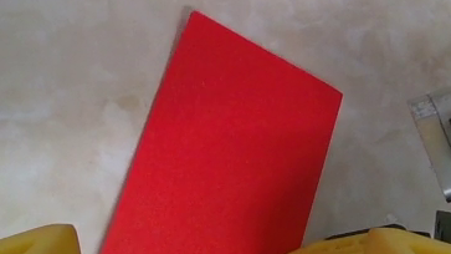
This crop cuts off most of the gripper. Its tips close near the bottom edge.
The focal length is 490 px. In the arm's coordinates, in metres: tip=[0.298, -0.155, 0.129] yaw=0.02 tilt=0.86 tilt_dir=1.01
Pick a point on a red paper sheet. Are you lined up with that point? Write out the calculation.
Red paper sheet: pixel (224, 173)
Spot straight below the gripper: (59, 219)
Error right in the image ≈ 0.073 m
Error up in the image ≈ 0.020 m
Image right, in the arm's axes = (cos(yaw), sin(yaw)) = (cos(0.02), sin(0.02)) = (1.000, 0.020)
Image up, in the arm's axes = (-sin(yaw), cos(yaw)) = (-0.020, 1.000)
Move = error right × image right + error up × image up = 0.073 × (1.000, 0.020) + 0.020 × (-0.020, 1.000) = (0.073, 0.021) m
Goal = tip + move = (0.298, -0.155) + (0.073, 0.021) = (0.371, -0.134) m
Length of the move = √(0.073² + 0.021²) = 0.076 m
Lined up (within 0.02 m)? 0.076 ≥ 0.02, so no
